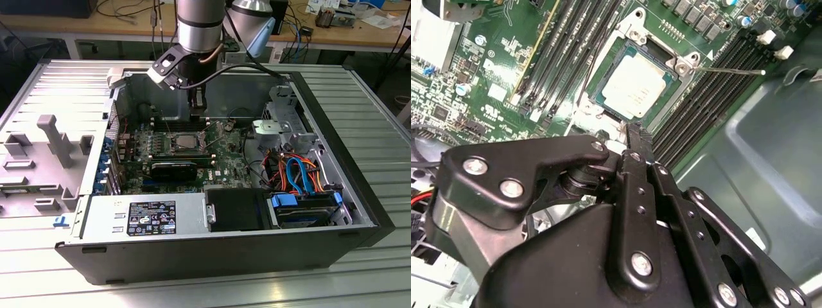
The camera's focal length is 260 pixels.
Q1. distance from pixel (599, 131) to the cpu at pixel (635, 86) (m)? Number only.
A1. 0.052

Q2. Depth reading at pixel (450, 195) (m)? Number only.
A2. 0.067

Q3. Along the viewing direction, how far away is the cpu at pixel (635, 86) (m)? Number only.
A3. 0.208

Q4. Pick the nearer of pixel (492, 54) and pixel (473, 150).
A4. pixel (473, 150)

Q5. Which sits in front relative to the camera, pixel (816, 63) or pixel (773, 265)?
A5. pixel (773, 265)

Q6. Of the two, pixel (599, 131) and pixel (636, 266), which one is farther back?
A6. pixel (599, 131)

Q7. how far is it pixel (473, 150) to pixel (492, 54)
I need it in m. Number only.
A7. 0.158

